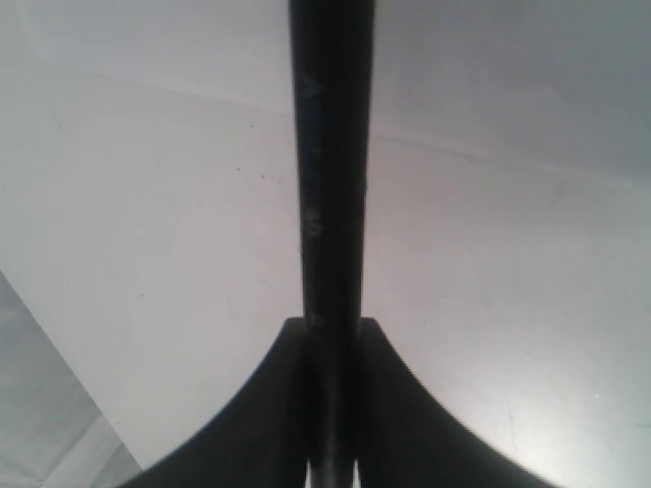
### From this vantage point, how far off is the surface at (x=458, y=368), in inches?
Approx. 6.2 inches

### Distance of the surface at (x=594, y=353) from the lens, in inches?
Approx. 5.0 inches

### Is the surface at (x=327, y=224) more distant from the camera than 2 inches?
Yes

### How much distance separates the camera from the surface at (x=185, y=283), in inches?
Approx. 8.3 inches

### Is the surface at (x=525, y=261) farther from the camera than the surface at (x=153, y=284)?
No

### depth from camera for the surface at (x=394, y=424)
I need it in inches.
Approx. 2.9 inches

